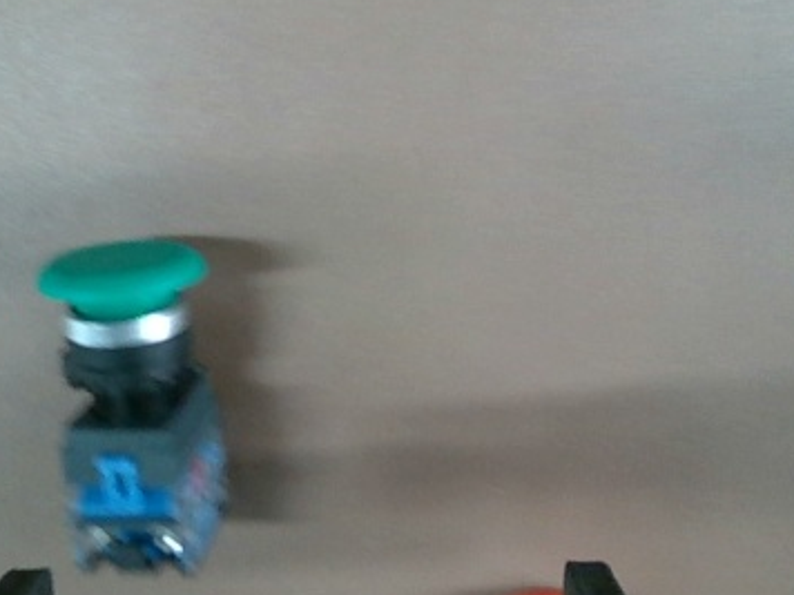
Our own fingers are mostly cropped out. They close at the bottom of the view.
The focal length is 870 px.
- Tool tip moves 10 centimeters along its heading. Still short of the green-capped button near (128, 395) afterwards?
= No.
- Where is the green-capped button near (128, 395) vertically relative to where my hand is pointing, in the wrist camera image, in cm?
= up: 2.7
- So is the green-capped button near (128, 395) left of the fingers, or right of them?
= left
